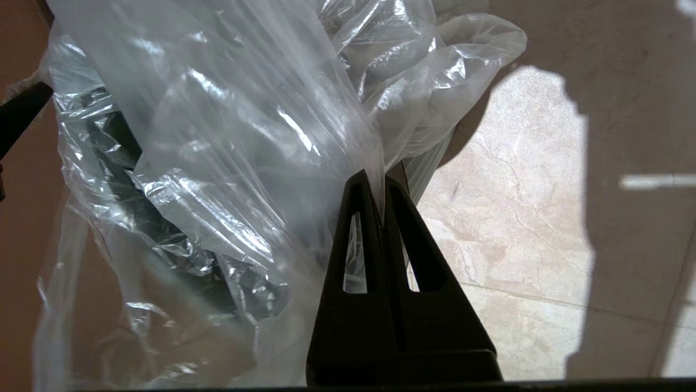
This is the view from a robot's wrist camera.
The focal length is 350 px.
- Can you tell how much farther the camera is from the spot at 524,323 than from the spot at 459,132? No need to be exact.
- 0.08 metres
- Which of these two is further from the camera: the spot at 641,337, the spot at 616,102?
- The spot at 641,337
- Out of the spot at 629,49 and the spot at 645,269, which one is the farther away?
- The spot at 645,269
- Find the depth of the spot at 560,82. No need to be exact.
- 0.33 metres
